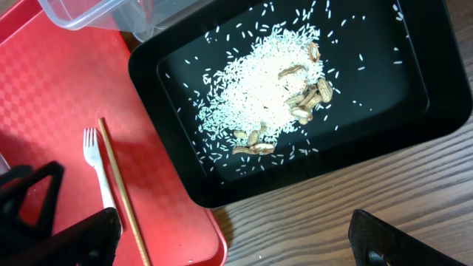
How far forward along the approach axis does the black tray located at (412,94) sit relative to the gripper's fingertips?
Approximately 155 millimetres.
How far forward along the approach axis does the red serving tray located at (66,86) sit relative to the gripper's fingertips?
Approximately 233 millimetres.
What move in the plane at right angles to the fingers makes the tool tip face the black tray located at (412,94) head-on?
172 millimetres to the right and 8 millimetres up should do it.
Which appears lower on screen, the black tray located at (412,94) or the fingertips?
In the camera image, the fingertips appear lower than the black tray located at (412,94).
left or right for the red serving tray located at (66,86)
For the red serving tray located at (66,86), it's left.
